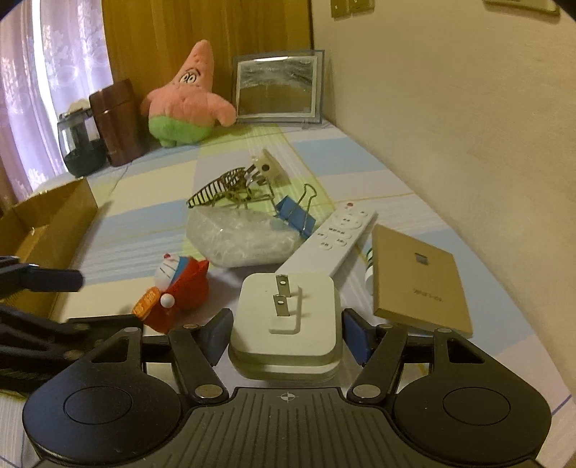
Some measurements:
closer to viewer the point at column 209, row 82 vs the point at column 120, row 234	the point at column 120, row 234
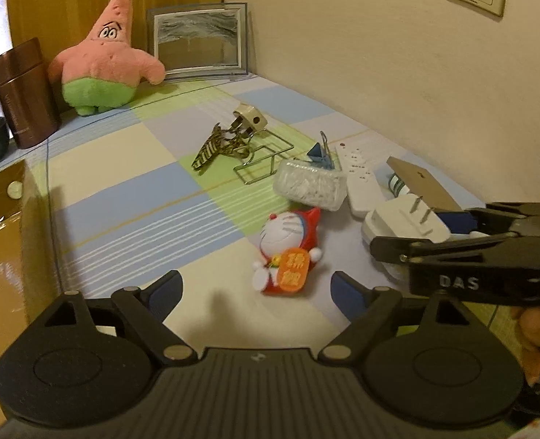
closer to viewer the point at column 179, row 258 vs the point at column 104, row 41	the point at column 179, row 258
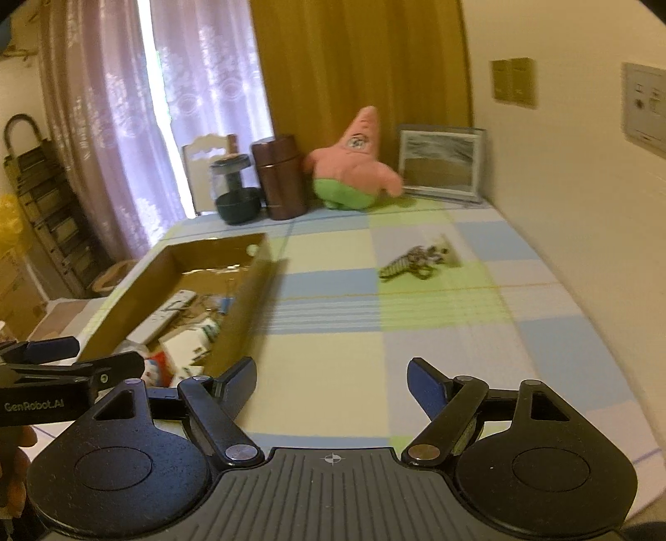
closer to viewer the point at column 485, row 368 vs the point at column 160, row 123	the point at column 485, row 368
